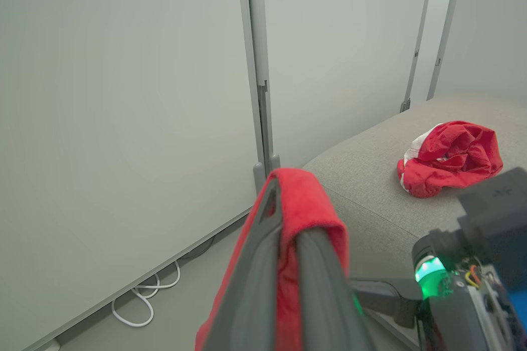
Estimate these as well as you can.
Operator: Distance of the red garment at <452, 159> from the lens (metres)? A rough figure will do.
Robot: Roughly 0.45 m from the viewpoint.
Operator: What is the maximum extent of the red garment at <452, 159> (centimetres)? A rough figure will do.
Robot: About 19 cm.
